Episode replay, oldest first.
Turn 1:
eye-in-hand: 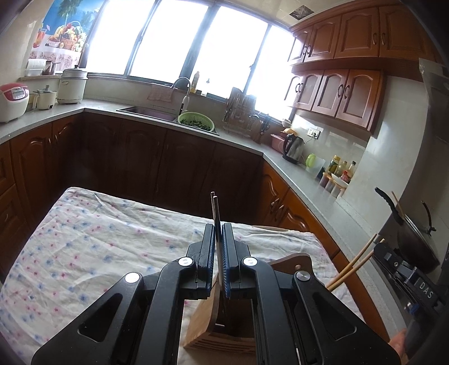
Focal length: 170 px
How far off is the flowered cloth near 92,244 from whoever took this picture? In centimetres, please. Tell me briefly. The flowered cloth near 92,244 sits 25 centimeters from the camera.
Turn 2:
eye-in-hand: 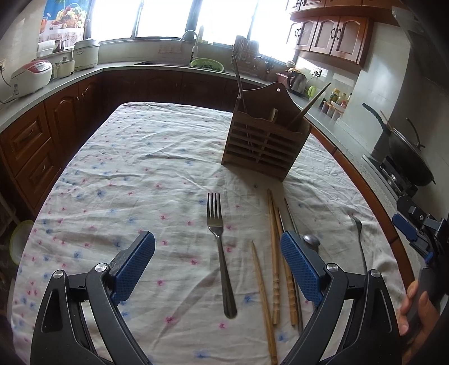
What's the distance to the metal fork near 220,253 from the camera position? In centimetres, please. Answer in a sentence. Seen from the camera, the metal fork near 220,253 lies at a depth of 21 centimeters.
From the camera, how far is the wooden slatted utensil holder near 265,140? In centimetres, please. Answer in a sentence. In camera coordinates, the wooden slatted utensil holder near 265,140 has a depth of 31 centimeters.
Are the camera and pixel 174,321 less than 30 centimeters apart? yes
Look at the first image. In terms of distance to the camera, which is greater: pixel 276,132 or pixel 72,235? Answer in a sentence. Looking at pixel 276,132 and pixel 72,235, the one further back is pixel 276,132.
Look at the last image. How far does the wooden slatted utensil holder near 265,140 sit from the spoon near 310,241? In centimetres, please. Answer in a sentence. The estimated distance from the wooden slatted utensil holder near 265,140 to the spoon near 310,241 is 20 centimeters.
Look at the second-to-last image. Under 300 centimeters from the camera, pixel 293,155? yes
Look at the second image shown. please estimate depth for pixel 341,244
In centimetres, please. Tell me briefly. Pixel 341,244 has a depth from the camera of 26 centimeters.
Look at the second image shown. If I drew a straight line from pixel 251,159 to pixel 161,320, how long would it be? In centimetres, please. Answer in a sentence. The vector from pixel 251,159 to pixel 161,320 has a length of 31 centimeters.
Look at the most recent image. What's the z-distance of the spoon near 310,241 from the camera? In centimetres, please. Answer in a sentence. From the lens, the spoon near 310,241 is about 25 centimeters away.
